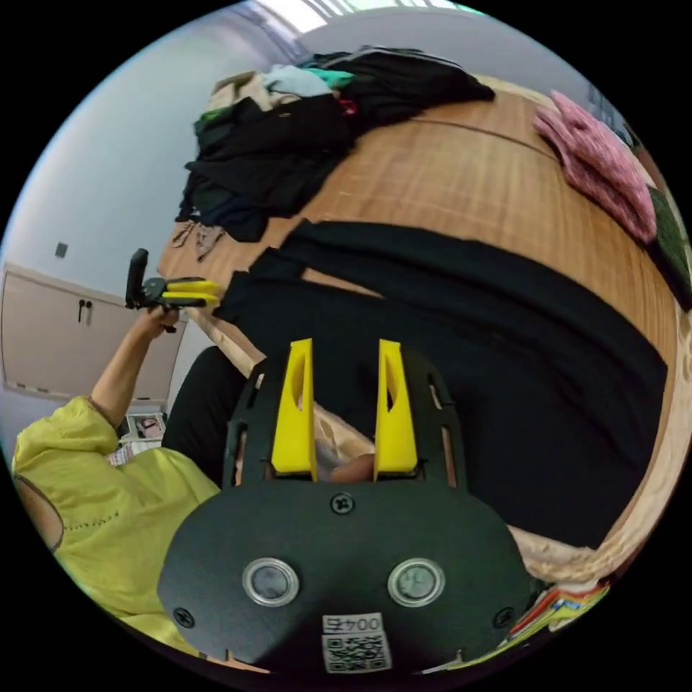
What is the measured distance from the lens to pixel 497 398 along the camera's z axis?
0.24 m

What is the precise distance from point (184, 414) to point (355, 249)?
0.61m

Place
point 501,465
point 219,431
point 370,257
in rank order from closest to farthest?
point 501,465 < point 370,257 < point 219,431

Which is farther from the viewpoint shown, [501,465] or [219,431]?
[219,431]

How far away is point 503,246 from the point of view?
0.26 m

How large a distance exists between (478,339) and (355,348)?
0.20 m

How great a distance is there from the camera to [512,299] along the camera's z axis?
9.65 inches

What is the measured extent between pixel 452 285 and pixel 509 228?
7.34 inches

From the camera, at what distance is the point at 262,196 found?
445 mm

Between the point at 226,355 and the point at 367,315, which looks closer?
the point at 367,315

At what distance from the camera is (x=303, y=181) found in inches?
16.81

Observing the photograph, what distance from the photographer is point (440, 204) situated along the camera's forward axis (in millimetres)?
317

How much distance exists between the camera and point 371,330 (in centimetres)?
32.9

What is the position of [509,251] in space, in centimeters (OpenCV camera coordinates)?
(28.1, -16.9, 25.1)

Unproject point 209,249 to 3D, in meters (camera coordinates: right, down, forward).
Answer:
(-0.531, -0.386, 0.606)

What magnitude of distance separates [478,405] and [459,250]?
254mm

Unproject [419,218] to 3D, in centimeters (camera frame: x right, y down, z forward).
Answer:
(14.2, -25.9, 33.1)

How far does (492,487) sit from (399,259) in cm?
40.9

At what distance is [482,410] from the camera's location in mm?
245

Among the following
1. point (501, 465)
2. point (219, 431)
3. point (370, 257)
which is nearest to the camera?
point (501, 465)

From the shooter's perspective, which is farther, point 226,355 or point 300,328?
point 226,355

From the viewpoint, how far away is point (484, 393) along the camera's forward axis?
24.8 cm

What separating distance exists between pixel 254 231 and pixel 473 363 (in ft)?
2.06
